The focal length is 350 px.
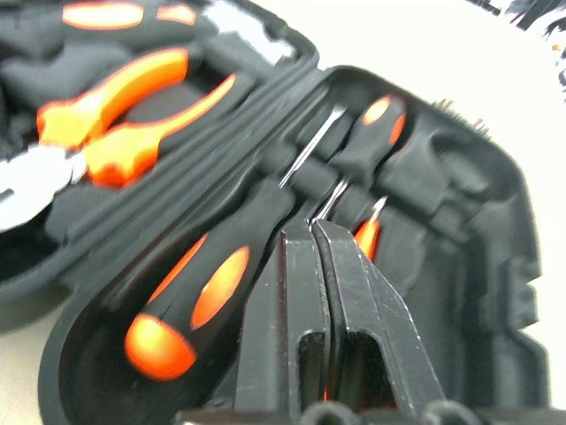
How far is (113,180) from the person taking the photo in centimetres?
12.4

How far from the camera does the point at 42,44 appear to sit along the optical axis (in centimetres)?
14.4

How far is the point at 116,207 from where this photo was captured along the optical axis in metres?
0.112

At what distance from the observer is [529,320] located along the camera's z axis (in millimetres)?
141

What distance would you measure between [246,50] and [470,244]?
6.31 inches

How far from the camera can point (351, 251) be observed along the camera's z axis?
0.244ft

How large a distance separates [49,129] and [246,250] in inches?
3.27

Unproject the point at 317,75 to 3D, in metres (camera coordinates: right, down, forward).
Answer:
(0.021, -0.082, 0.206)

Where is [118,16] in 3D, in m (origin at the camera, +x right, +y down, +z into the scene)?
(-0.082, -0.099, 0.173)

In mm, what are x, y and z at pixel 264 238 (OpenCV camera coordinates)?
(-6, 9, 131)

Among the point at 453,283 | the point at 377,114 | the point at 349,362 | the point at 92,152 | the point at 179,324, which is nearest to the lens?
the point at 349,362

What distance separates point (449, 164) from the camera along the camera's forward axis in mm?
213

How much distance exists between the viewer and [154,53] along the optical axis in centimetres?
17.1

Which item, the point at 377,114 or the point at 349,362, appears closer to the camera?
the point at 349,362

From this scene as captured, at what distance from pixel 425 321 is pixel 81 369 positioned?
5.05 inches

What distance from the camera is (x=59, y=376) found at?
82 millimetres

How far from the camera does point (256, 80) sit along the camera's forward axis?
186 millimetres

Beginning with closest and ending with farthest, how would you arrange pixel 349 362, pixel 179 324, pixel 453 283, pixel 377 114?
1. pixel 349 362
2. pixel 179 324
3. pixel 453 283
4. pixel 377 114

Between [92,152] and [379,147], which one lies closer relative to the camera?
[92,152]

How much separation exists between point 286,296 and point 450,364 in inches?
4.36

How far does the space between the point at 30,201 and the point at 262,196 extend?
7.7 cm

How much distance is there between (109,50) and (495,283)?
0.203m

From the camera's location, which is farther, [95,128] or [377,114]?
[377,114]
